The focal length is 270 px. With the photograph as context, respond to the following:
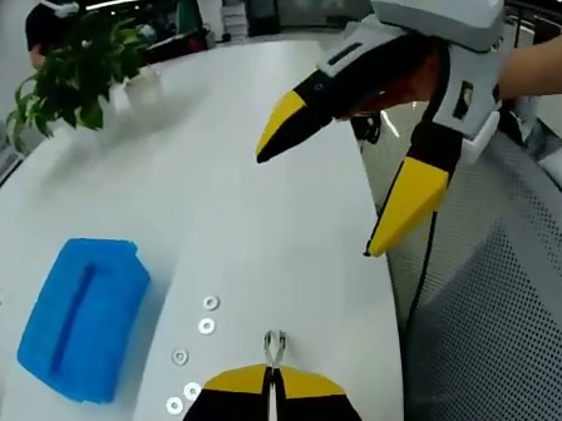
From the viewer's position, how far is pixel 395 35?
0.123 metres

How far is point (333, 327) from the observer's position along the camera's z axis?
8.58 inches

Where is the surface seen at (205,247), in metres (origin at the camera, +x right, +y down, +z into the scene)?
(-0.087, 0.042, 0.293)

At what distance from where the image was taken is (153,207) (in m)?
0.351

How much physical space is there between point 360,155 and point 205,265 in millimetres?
284

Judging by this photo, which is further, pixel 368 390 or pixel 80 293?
pixel 80 293

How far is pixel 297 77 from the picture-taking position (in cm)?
72.6

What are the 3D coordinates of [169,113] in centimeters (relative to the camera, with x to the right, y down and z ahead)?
(-28.3, -25.7, 61.1)

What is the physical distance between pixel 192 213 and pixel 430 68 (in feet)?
1.010

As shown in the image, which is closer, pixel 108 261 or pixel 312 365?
pixel 312 365

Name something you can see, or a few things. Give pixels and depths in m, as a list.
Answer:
- tweezers [272, 345]: 0.209 m
- white table [237, 162]: 0.408 m
- blue container [83, 317]: 0.226 m

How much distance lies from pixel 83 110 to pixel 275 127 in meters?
0.527

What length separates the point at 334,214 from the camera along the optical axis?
315mm

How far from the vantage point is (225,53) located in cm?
117.6

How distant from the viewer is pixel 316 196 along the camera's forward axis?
34.1 centimetres

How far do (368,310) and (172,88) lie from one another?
0.898 m

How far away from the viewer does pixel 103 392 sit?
0.511ft

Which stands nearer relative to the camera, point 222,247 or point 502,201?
point 502,201
